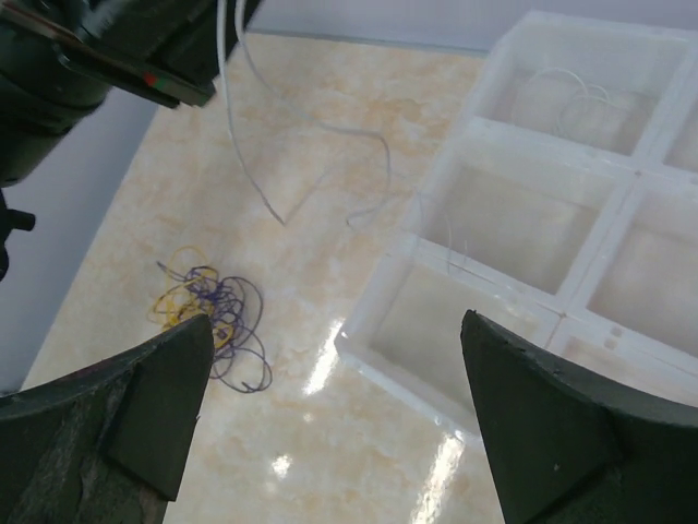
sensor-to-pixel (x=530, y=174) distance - 39.4 centimetres
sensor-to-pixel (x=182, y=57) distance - 15.6 centimetres
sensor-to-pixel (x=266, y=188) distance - 57.9 centimetres
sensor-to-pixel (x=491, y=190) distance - 44.1 centimetres
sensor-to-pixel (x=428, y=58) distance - 51.8 centimetres
